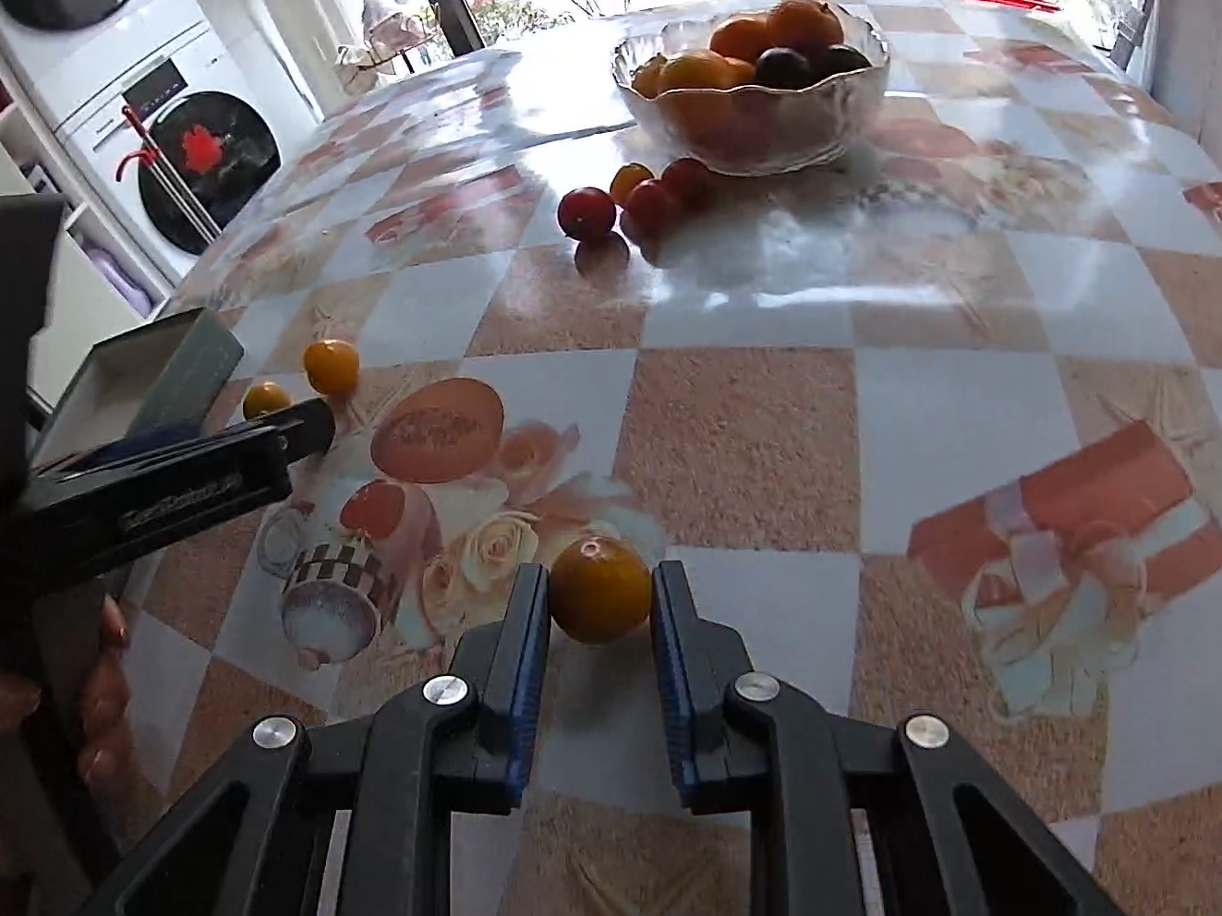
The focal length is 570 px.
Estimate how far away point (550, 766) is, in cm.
11.4
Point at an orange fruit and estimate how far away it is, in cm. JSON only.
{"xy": [803, 23], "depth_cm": 19.3}
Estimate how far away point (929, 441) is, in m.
0.129
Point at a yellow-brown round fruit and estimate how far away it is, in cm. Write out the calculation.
Position in the image: (598, 577)
Edge pixels: (600, 536), (600, 643)
Span in the image = 643 − 536 = 107 px
Real span ≈ 2.2 cm
Distance from the camera = focal length × real span ÷ span in the image = 570 × 2.2 ÷ 107 = 11.7 cm
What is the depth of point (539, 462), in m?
0.164
